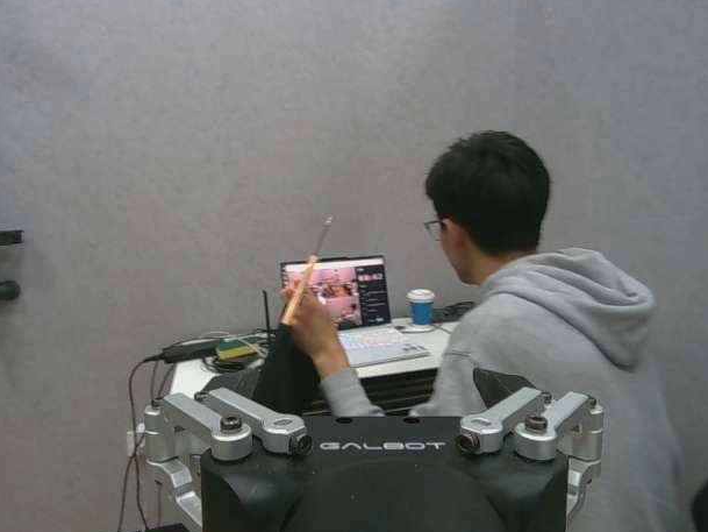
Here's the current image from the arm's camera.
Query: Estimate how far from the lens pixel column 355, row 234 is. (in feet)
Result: 5.3 feet.
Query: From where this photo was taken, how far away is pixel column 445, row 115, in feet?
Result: 5.4 feet.
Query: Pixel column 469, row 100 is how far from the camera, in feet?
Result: 5.5 feet.
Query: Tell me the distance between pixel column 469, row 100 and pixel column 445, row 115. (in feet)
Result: 0.4 feet.
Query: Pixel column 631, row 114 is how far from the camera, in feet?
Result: 4.1 feet.
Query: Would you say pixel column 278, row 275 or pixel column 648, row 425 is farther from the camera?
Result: Pixel column 278, row 275.
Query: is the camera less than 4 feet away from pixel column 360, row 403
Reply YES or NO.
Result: YES.
